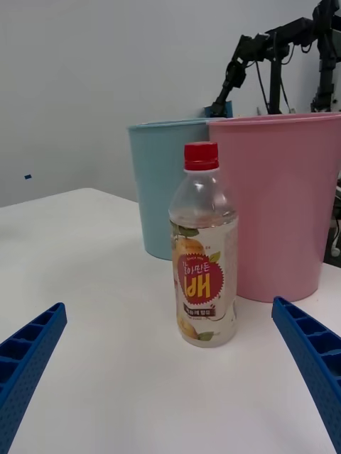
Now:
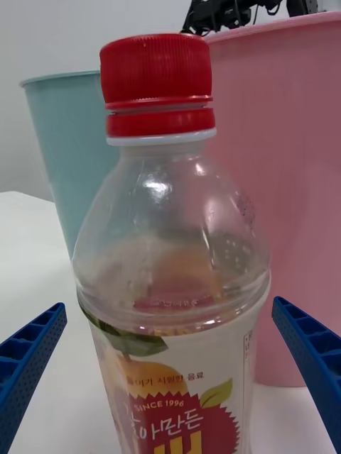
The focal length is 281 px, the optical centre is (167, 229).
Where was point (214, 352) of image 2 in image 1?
[213, 238]
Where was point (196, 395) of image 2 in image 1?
[207, 256]
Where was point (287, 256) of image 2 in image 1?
[260, 223]
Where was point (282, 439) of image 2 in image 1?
[256, 319]
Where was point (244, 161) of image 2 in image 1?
[239, 177]
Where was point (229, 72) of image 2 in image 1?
[232, 138]
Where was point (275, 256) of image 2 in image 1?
[254, 223]
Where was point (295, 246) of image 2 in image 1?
[263, 218]
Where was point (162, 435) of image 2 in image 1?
[195, 272]
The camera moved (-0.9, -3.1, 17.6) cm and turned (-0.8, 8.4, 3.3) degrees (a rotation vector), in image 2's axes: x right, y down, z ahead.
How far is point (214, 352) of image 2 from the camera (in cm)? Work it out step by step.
In image 1: (213, 238)
Lens distortion: small
Without the rotation = (213, 238) rotated by (0.8, -8.4, -3.3) degrees = (172, 233)
Parallax in y = 233 - 352 = -119 px
Pixels from centre = 233 - 229 = 4 px
Depth = (focal length * move down - pixels from centre * move ahead) / parallax = (281 * (-3.1) - 4 * 17.6) / (-119) = (-871.1 - 70.4) / (-119) = -941.5 / (-119) = 7.9 cm
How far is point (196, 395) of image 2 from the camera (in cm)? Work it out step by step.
In image 1: (207, 256)
Lens distortion: small
Without the rotation = (207, 256) rotated by (0.8, -8.4, -3.3) degrees = (167, 251)
Parallax in y = 251 - 395 = -144 px
Pixels from centre = 251 - 229 = 22 px
Depth = (focal length * move down - pixels from centre * move ahead) / parallax = (281 * (-3.1) - 22 * 17.6) / (-144) = (-871.1 - 387.2) / (-144) = -1258.3 / (-144) = 8.7 cm
